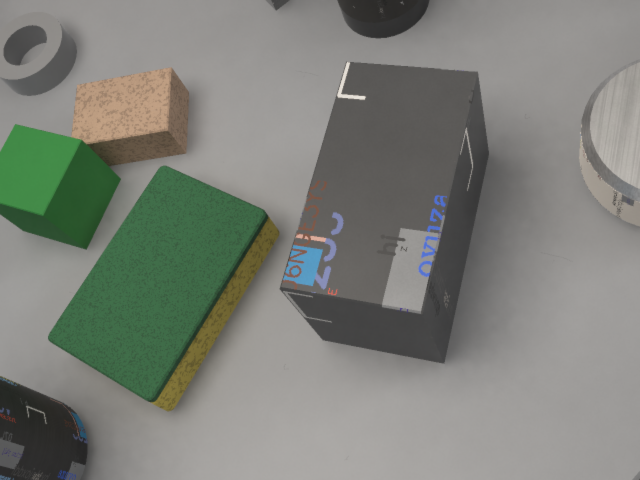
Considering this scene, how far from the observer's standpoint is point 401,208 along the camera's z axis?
35.8 centimetres

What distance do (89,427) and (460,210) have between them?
22.7 cm

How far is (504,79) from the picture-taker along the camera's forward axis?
0.462 m

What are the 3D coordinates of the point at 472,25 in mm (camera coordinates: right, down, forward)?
(89, -126, 482)

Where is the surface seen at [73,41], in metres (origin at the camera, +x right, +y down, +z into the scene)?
(-0.166, -0.134, 0.554)

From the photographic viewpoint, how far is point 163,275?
43.3 cm

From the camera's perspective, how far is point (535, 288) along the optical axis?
1.342 ft

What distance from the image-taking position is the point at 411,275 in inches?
13.54

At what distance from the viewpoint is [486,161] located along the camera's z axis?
0.440 m

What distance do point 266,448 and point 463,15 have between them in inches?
10.73

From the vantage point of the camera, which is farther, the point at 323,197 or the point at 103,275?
the point at 103,275

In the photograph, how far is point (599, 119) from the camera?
399mm

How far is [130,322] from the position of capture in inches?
16.81

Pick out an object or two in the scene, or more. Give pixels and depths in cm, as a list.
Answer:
- box [391, 210]: 35.8 cm

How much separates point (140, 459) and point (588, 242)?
25.4 cm

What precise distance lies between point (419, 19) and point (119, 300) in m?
0.240

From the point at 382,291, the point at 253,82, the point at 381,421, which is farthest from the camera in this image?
the point at 253,82
